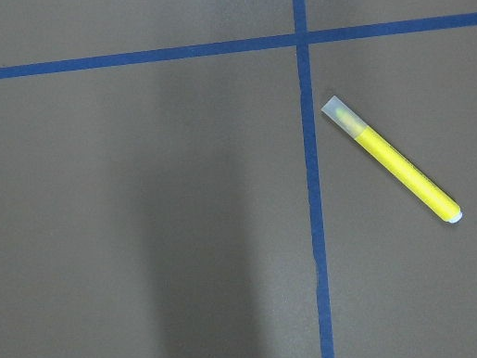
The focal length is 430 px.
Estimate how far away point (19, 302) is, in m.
0.385
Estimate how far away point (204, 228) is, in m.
0.363
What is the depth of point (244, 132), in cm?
36.0
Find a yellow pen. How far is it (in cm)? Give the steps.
Location: (398, 166)
Endpoints: (328, 102), (459, 220)
Apparent size = √((459 - 328)² + (220 - 102)²) = 176 px
True size ≈ 13.3 cm
Distance from the camera = focal length × true size / apparent size = 430 × 13.3 / 176 = 32.5 cm
